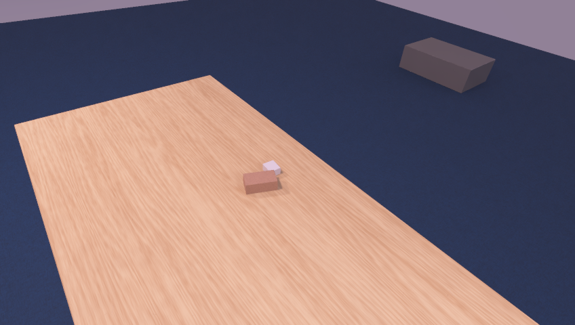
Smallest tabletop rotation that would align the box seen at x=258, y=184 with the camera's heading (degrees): 73
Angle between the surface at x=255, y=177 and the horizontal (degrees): 0
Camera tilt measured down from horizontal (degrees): 39
